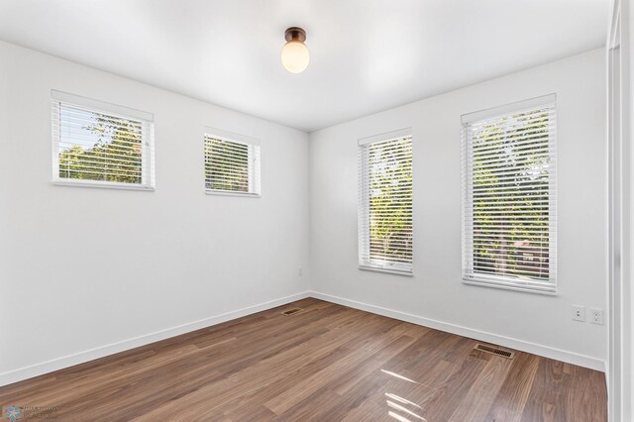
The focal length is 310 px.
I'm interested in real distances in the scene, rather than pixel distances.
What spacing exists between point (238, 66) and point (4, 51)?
5.67 feet

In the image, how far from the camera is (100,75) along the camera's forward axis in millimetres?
2842

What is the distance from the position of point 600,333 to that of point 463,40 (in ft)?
8.46

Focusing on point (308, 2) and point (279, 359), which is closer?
point (308, 2)

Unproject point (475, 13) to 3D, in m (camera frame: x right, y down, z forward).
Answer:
(1.07, -1.33, 2.09)

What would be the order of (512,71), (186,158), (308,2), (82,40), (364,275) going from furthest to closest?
(364,275)
(186,158)
(512,71)
(82,40)
(308,2)

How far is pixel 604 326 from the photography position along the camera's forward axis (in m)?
2.49

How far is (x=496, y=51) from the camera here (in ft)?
8.40

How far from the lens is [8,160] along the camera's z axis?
2.38 m

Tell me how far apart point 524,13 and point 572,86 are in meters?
0.99

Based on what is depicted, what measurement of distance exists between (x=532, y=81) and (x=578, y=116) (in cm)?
50

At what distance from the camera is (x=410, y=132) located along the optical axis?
373cm

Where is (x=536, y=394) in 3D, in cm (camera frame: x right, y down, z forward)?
(155, 130, 219)

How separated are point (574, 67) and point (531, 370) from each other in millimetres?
2556

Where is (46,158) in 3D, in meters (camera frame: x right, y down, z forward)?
(-2.23, -0.43, 2.55)

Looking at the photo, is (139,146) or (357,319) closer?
(139,146)

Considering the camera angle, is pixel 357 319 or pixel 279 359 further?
pixel 357 319

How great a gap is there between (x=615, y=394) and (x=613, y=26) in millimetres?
1882

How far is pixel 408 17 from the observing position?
6.97 feet

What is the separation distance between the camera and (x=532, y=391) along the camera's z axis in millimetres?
2229

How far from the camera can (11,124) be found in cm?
240

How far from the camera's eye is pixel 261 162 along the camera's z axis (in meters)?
4.23

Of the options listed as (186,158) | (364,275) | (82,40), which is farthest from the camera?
(364,275)
